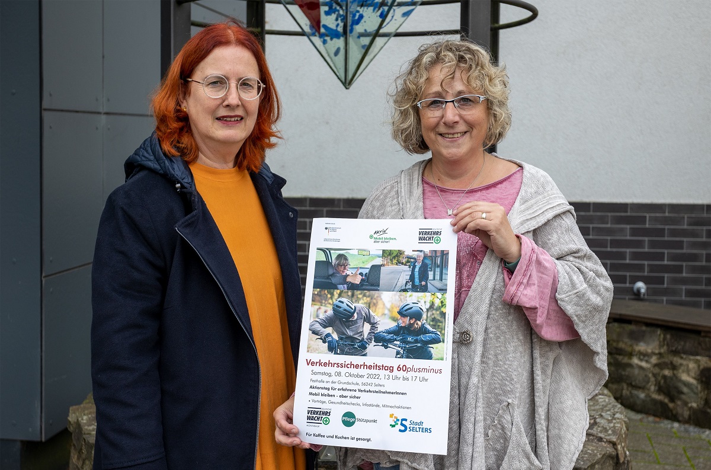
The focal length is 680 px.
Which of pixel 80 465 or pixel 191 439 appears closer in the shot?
pixel 191 439

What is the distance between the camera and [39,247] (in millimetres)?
3822

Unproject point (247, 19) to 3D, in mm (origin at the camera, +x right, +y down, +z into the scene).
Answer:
(-522, -1041, 3264)

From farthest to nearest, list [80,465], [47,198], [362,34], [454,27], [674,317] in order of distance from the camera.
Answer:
1. [454,27]
2. [674,317]
3. [47,198]
4. [80,465]
5. [362,34]

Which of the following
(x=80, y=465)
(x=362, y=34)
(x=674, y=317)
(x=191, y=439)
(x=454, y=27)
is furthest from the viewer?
(x=454, y=27)

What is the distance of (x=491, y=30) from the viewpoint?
2838 mm

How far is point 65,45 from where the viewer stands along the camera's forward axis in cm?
398

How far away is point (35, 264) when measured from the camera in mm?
3832

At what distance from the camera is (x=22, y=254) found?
3.82m

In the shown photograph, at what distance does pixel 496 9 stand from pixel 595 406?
2057mm

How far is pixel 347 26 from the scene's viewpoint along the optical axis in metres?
2.32

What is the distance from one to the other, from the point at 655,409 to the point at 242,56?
15.5 ft

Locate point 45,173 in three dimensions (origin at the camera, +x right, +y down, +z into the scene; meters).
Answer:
(-1.75, -0.35, 3.80)

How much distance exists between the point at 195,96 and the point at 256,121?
31 cm

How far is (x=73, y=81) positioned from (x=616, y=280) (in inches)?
196

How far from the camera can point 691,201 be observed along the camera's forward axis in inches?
245

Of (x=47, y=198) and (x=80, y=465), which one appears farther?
(x=47, y=198)

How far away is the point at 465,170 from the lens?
1.96 m

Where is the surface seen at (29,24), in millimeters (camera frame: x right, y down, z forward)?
(-1791, -1157, 3719)

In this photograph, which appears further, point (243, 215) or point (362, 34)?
point (362, 34)

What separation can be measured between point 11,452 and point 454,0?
3505 mm

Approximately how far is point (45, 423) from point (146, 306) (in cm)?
275

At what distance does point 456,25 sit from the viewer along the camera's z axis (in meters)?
6.32
